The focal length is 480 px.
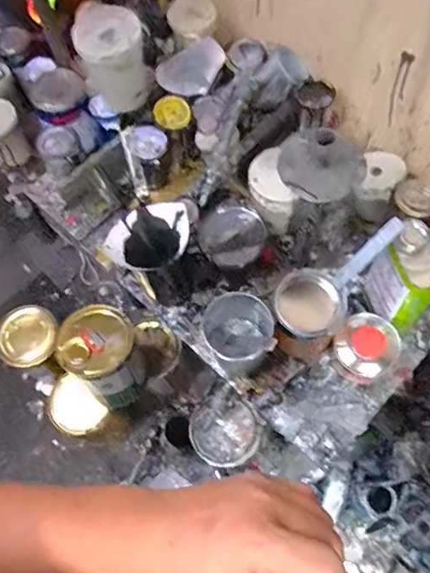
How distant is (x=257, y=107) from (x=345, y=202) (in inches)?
9.76

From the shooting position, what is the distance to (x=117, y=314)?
3.453ft

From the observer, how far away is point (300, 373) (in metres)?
0.81

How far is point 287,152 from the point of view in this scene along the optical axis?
634mm

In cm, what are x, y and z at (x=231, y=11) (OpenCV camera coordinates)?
(3.3, -53.0, 96.5)

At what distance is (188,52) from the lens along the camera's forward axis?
0.97 metres

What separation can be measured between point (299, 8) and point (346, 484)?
101.7 cm

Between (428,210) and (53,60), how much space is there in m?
0.83

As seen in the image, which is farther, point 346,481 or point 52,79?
point 346,481

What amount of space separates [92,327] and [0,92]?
20.70 inches

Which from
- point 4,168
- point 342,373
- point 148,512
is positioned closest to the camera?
point 148,512

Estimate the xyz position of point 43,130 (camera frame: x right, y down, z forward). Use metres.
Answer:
(-0.318, -0.290, 0.923)

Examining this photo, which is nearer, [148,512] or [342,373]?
[148,512]

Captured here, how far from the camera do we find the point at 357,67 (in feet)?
2.82

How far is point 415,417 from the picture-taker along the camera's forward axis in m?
1.01

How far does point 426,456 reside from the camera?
97.3cm

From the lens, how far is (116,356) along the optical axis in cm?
103.6

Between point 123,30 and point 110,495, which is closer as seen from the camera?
point 110,495

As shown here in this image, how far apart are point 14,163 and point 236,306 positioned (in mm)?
612

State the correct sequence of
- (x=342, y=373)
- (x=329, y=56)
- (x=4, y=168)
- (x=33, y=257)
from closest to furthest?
(x=342, y=373) < (x=329, y=56) < (x=4, y=168) < (x=33, y=257)

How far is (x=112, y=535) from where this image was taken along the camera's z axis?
0.981 ft

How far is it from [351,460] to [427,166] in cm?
65.6

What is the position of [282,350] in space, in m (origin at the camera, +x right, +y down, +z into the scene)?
(0.119, 0.113, 0.840)
